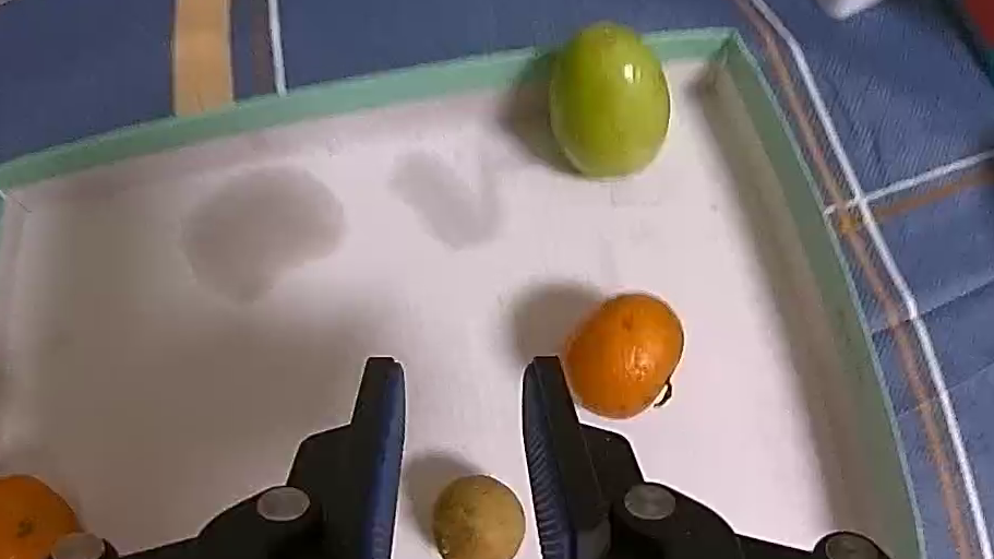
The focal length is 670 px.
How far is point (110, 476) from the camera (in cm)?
18.7
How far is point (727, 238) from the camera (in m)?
0.210
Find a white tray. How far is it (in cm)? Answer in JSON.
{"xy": [171, 300], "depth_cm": 21.6}
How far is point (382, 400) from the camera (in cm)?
10.1
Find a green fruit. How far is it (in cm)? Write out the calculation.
Location: (608, 83)
Opposite edges: (610, 23), (610, 176)
Size in the image = 176 - 23 = 153 px
Real size ≈ 4.7 cm
Distance = focal length × real size / size in the image = 670 × 4.7 / 153 = 20.6 cm
